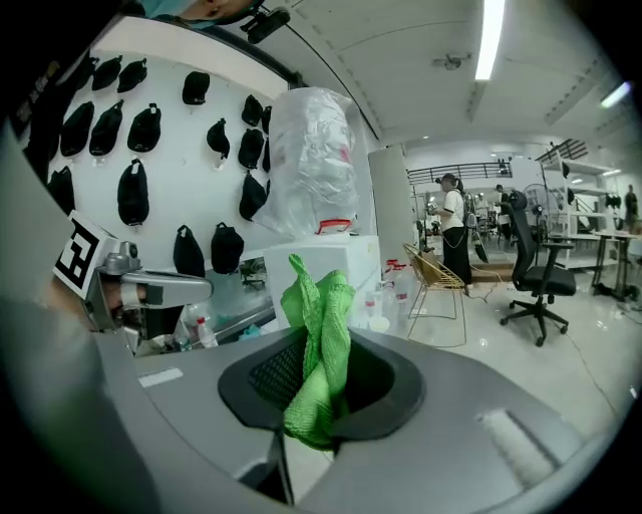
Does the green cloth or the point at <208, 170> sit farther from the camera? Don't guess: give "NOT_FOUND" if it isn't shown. Farther: the point at <208, 170>
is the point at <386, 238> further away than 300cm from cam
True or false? False
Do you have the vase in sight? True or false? False
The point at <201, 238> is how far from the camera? About 60.2cm.
